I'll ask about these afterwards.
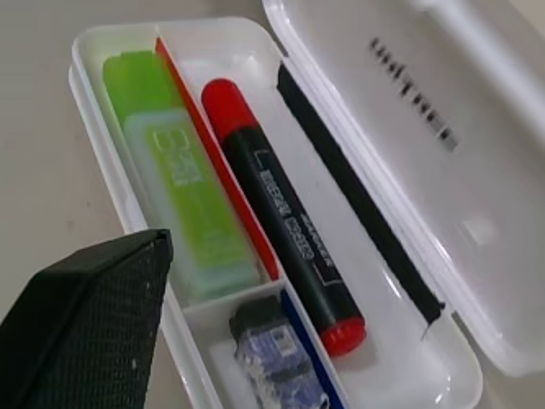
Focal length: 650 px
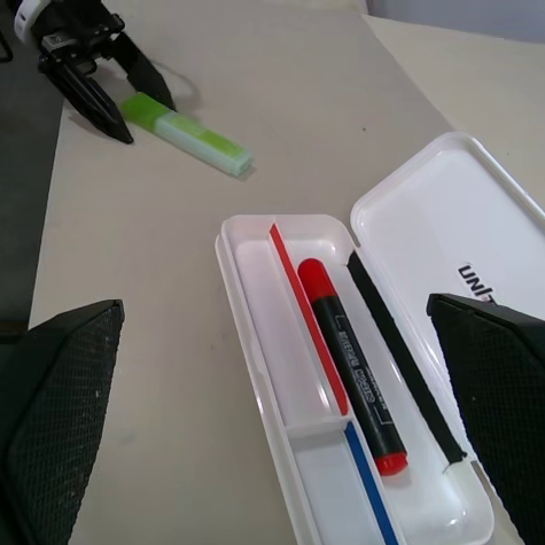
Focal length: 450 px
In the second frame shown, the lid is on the right.
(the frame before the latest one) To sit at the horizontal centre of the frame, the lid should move left.
